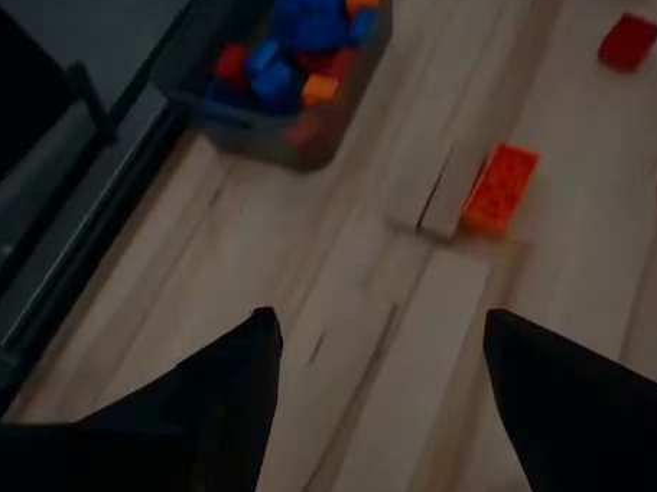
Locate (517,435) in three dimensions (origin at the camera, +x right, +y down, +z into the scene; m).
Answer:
(0.037, 0.037, 0.089)

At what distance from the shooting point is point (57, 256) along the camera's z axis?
0.39 metres

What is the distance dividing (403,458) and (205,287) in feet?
0.62

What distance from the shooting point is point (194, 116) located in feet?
1.23

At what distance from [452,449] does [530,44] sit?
33.4 cm

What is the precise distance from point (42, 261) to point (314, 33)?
1.38m

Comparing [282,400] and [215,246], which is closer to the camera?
[282,400]

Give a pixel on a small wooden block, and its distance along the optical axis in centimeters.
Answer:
(438, 207), 34.4 centimeters

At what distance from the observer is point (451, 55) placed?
40.7 cm

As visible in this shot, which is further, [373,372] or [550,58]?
[550,58]

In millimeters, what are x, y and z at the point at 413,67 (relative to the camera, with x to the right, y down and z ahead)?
(75, -158, 411)

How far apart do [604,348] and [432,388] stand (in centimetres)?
11.3

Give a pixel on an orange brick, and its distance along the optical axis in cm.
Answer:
[500,191], 32.5 cm

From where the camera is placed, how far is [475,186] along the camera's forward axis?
1.103 ft

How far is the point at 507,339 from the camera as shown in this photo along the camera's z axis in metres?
0.09

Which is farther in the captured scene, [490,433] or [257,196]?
[257,196]

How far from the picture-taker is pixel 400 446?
29.2 centimetres

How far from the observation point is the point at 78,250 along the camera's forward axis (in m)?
0.39

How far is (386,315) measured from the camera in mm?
328
